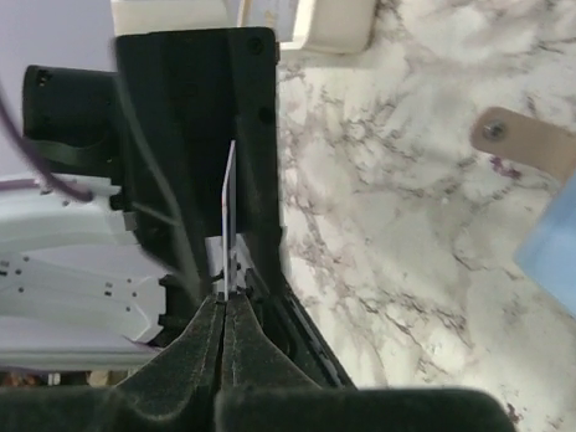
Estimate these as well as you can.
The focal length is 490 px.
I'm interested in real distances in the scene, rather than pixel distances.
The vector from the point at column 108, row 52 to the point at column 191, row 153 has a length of 593 millimetres.
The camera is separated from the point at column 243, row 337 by 102 millimetres.
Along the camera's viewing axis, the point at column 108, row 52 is 713 millimetres out.
